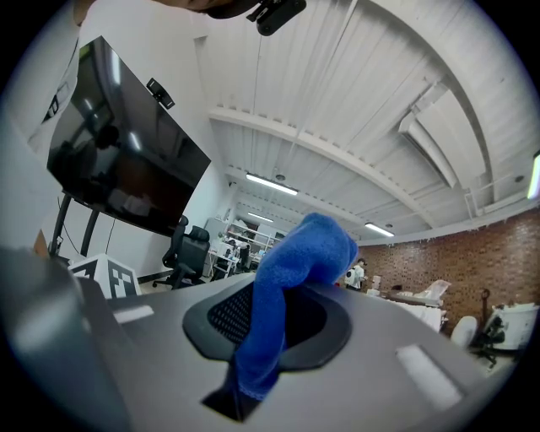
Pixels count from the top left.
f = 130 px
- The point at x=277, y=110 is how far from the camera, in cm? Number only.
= 151.4
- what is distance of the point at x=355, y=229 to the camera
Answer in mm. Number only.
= 4028
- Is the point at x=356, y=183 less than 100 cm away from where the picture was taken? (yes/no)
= No
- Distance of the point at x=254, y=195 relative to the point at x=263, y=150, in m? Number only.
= 2.235
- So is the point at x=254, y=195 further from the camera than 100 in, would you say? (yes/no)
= Yes
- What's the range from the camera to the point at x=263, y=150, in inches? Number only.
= 92.8
